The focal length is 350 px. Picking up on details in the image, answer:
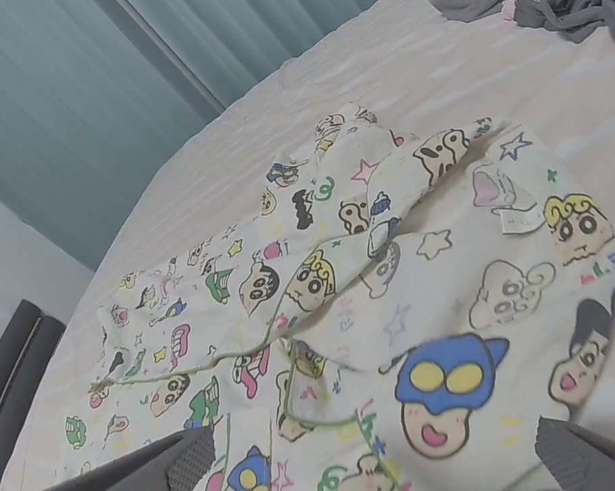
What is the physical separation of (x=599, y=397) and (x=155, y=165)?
2.015 m

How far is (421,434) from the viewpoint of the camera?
0.401 ft

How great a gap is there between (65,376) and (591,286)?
84.1 centimetres

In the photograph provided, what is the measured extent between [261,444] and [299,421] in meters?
0.038

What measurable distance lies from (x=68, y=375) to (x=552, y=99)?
86.9 cm

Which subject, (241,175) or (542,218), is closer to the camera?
(542,218)

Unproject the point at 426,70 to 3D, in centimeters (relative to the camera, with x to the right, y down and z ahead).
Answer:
(14.4, -22.3, 39.4)

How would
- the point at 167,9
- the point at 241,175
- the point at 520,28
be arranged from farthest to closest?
the point at 167,9 > the point at 241,175 > the point at 520,28

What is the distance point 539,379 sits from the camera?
0.106 m

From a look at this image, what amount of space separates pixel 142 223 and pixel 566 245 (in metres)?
1.033

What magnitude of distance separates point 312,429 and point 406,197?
0.157m

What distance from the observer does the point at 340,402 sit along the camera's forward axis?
0.170 meters

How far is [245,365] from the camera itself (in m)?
0.249

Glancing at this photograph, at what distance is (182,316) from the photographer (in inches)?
15.14

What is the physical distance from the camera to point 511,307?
14.7cm

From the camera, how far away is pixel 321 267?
0.241m

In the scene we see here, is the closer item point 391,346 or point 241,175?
point 391,346

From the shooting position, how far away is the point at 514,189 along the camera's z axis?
0.186 m

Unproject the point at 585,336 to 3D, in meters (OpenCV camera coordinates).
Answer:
(0.106, 0.035, 0.105)

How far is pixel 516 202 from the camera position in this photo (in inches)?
7.09

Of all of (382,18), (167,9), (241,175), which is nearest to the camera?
(241,175)

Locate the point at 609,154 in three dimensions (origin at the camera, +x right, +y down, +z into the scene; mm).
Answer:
(184, -59, 161)

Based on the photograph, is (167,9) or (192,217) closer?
(192,217)
